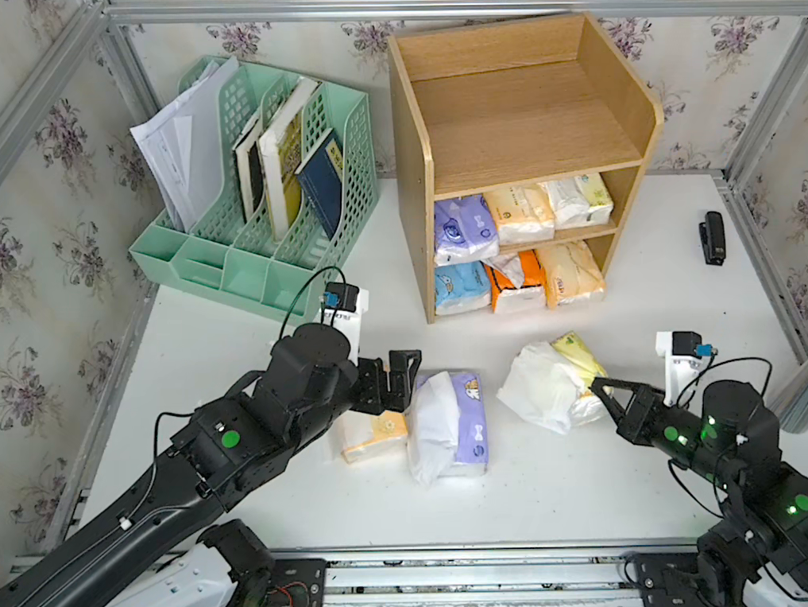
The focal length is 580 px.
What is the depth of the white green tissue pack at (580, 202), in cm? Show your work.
Edges: (549, 208), (611, 196)
Physical span ≈ 9.9 cm
Apparent span = √((611 − 549)² + (208 − 196)²) = 63 px
Depth = focal length × physical span ÷ apparent span = 580 × 9.9 ÷ 63 = 91.1 cm
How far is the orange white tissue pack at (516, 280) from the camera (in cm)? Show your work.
Edges: (484, 280), (547, 280)
Physical span ≈ 10.4 cm
Apparent span = 547 − 484 = 63 px
Depth = focal length × physical span ÷ apparent span = 580 × 10.4 ÷ 63 = 95.7 cm
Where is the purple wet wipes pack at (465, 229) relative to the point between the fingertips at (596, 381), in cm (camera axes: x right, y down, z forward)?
-17.2, -20.3, 7.7
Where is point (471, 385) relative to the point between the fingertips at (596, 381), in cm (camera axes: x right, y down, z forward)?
-16.2, 3.1, 9.6
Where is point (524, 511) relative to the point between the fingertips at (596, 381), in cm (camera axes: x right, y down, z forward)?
-8.9, 19.5, 4.5
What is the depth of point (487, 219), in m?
0.87
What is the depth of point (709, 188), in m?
1.22
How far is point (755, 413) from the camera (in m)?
0.58
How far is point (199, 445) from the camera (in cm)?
50.4
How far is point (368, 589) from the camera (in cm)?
76.5
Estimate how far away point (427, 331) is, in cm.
100.7
